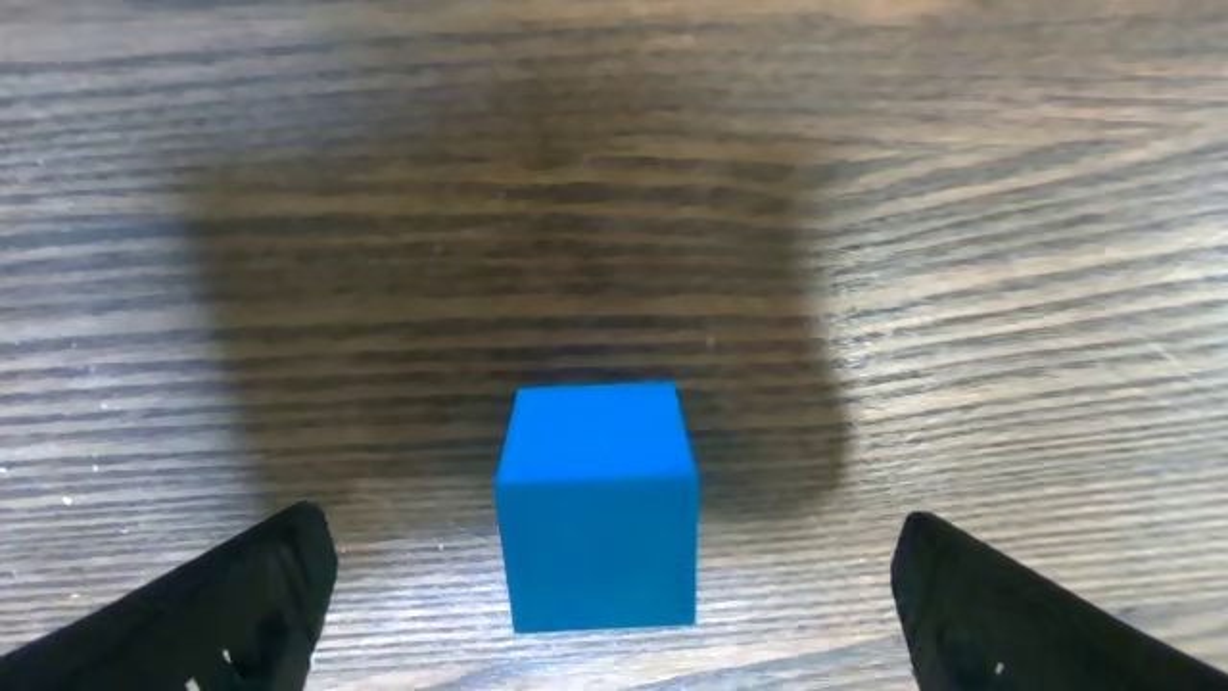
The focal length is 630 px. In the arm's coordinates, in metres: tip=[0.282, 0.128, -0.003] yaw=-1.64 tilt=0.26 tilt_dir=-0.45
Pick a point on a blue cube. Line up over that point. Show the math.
Blue cube: pixel (599, 478)
Spot straight below the gripper: (617, 537)
Gap right in the image ≈ -0.002 m
Gap up in the image ≈ 0.019 m
Image right, in the arm's axes = (cos(yaw), sin(yaw)) = (cos(-1.64), sin(-1.64)) = (-0.069, -0.998)
Image up, in the arm's axes = (-sin(yaw), cos(yaw)) = (0.998, -0.069)
Move = gap right × image right + gap up × image up = -0.002 × (-0.069, -0.998) + 0.019 × (0.998, -0.069) = (0.019, 0.001) m
Goal = tip + move = (0.282, 0.128) + (0.019, 0.001) = (0.301, 0.129) m
Length of the move = √(0.019² + 0.001²) = 0.019 m
Lined up before moving (within 0.02 m)? 0.019 < 0.02, so yes
